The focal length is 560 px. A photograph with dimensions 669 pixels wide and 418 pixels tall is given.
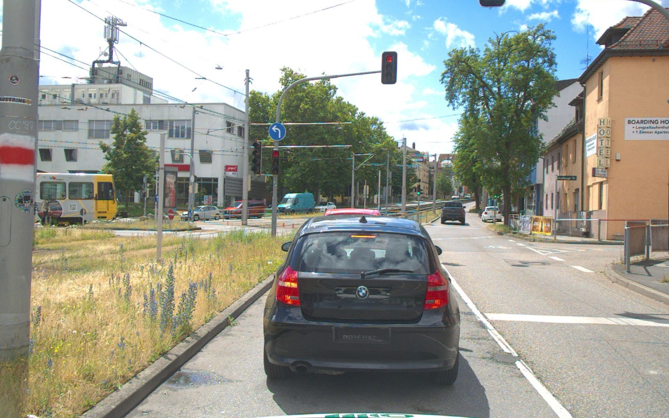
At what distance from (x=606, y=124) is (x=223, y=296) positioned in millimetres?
23656

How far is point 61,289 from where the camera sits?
8.76m

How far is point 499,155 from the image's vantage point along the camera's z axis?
37426mm

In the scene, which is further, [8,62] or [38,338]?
[38,338]

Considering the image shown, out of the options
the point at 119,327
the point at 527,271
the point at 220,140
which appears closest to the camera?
the point at 119,327

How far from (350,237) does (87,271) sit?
26.5 ft

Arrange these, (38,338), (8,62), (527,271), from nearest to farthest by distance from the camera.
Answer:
(8,62), (38,338), (527,271)

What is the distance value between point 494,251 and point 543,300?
10.9 meters

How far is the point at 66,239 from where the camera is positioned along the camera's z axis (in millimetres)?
21186

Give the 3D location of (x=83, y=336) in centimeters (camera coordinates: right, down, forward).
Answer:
(-249, 121, 546)

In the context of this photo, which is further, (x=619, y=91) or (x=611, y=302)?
(x=619, y=91)

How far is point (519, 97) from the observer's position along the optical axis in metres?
37.4

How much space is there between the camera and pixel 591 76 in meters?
30.2

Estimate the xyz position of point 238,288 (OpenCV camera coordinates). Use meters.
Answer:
(-1.67, 1.31, 9.25)

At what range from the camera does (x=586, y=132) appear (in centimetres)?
3128

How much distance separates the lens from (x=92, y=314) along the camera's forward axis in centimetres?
653

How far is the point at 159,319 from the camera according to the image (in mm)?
5970

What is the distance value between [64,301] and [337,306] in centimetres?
518

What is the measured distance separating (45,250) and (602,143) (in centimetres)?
2371

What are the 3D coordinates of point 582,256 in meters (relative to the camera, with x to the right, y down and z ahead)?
(7.92, 1.59, 18.34)

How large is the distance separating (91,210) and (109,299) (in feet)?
109

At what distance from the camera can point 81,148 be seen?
72.6 m

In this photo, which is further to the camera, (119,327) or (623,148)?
(623,148)
